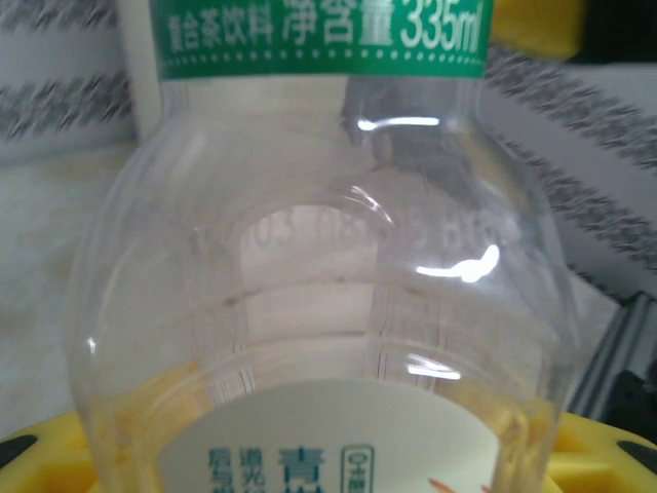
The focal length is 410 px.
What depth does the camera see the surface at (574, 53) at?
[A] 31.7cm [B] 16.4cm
[B]
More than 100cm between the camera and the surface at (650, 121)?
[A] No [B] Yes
[A]
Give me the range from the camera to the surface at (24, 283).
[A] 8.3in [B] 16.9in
[B]
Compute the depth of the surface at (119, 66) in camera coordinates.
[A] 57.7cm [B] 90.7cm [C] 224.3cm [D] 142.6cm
[A]
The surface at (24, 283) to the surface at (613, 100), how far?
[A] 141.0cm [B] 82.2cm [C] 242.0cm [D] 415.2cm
[B]
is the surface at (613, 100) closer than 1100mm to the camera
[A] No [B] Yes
[B]
